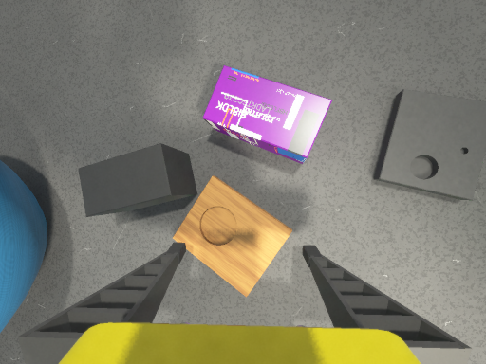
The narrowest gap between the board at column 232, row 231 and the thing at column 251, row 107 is 38 mm.
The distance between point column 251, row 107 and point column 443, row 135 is 135 mm.
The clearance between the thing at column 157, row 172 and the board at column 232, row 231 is 5 mm.
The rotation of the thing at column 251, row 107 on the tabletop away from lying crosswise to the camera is 23°.
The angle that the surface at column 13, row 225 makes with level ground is 62°.
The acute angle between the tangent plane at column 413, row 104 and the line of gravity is 90°.
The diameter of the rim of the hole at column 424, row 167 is 17 mm.
